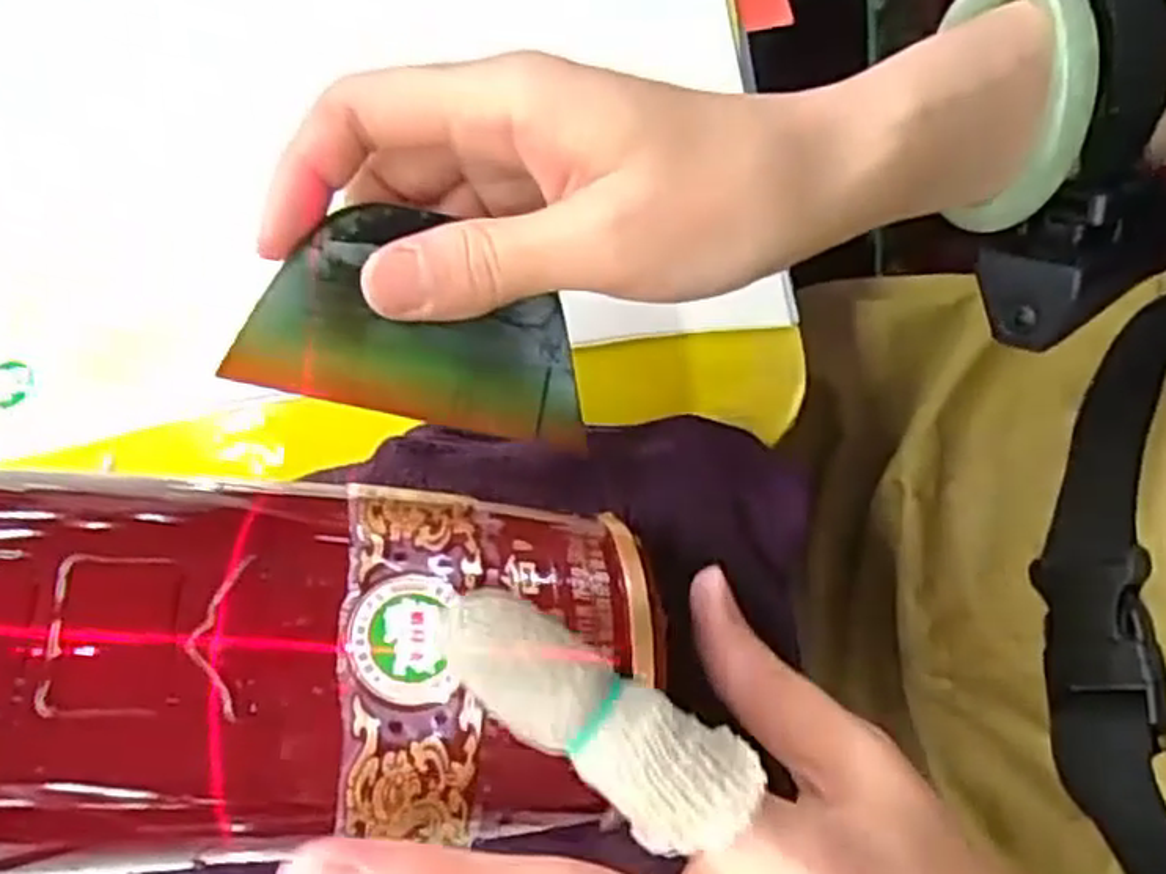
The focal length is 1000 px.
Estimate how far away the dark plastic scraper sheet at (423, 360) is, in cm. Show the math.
Opposite edges: (221, 360), (584, 438)
True size: about 9.5 cm
Size in pixels = sqrt((584 - 221)^2 + (438 - 360)^2) = 371 px
Distance = focal length * true size / size in pixels = 1000 * 9.5 / 371 = 25.6 cm
